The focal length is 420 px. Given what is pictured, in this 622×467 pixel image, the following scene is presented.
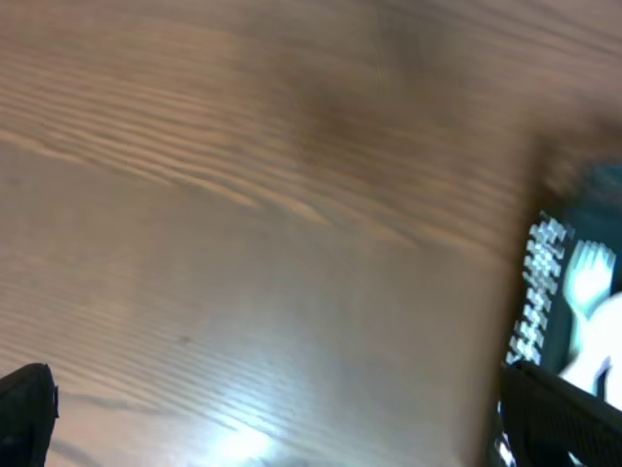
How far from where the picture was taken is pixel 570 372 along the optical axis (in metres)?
0.322

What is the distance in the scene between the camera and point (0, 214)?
0.358 meters

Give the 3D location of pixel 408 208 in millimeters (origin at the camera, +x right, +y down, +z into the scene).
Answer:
(81, -21, 351)

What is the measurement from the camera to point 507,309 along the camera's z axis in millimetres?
342

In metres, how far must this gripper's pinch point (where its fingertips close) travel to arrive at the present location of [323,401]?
0.264

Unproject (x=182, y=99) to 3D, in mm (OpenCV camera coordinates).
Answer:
(-113, -118, 364)

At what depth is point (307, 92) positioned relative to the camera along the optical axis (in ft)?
1.189

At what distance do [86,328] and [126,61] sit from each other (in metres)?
0.236

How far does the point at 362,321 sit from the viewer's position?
34.4 cm

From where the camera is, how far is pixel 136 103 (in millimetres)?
365

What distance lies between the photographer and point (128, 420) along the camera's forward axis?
0.339 meters

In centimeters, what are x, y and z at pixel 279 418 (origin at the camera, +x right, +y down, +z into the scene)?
(-2.6, 14.9, 33.8)

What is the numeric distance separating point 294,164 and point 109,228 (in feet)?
0.552

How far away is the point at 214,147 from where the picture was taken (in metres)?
0.360

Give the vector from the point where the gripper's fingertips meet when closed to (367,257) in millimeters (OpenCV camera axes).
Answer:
(50, -14, 253)

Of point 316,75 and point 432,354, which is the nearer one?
point 432,354

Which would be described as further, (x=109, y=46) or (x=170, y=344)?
(x=109, y=46)

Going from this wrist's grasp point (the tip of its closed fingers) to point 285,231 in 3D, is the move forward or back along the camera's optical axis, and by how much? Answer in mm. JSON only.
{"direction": "forward", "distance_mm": 256}

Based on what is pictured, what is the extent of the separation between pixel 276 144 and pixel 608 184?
245mm

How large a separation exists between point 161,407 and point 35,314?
5.31 inches

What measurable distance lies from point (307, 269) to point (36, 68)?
306mm

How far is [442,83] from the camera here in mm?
361

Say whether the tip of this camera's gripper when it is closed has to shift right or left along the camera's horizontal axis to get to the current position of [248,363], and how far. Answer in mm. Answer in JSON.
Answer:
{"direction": "left", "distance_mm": 47}

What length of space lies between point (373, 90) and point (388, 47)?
0.040 meters

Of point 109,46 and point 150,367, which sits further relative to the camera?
point 109,46
